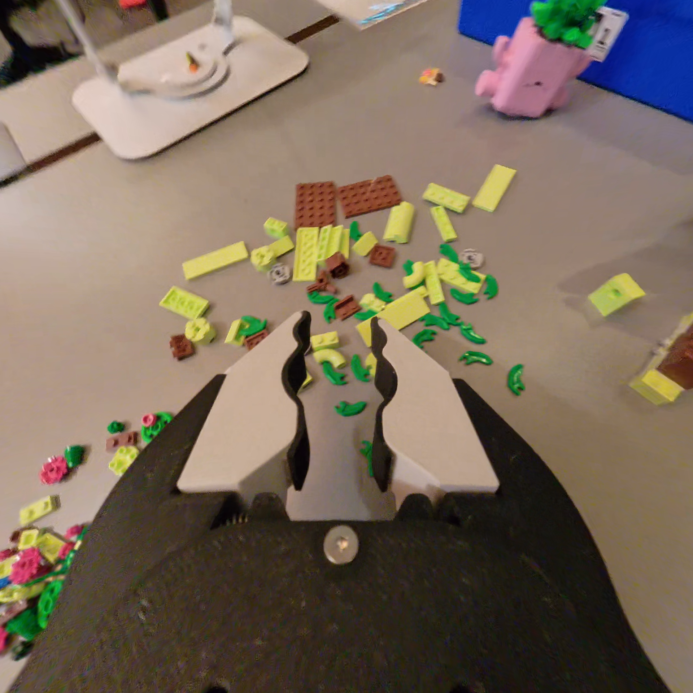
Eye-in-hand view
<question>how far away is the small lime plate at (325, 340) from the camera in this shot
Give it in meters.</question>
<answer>The small lime plate at (325, 340) has a depth from the camera of 0.182 metres.</answer>
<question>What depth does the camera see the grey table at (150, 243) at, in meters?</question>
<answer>Seen from the camera, the grey table at (150, 243) lies at a depth of 0.234 metres.</answer>
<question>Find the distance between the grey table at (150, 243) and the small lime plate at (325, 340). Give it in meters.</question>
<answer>Measured in 3D, the distance from the grey table at (150, 243) to the small lime plate at (325, 340) is 0.172 metres.</answer>
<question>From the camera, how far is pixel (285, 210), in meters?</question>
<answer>Relative to the camera, pixel (285, 210) sits at a depth of 0.238 metres.</answer>
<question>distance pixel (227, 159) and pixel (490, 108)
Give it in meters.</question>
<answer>The distance from pixel (227, 159) to pixel (490, 108) is 0.247 metres.</answer>
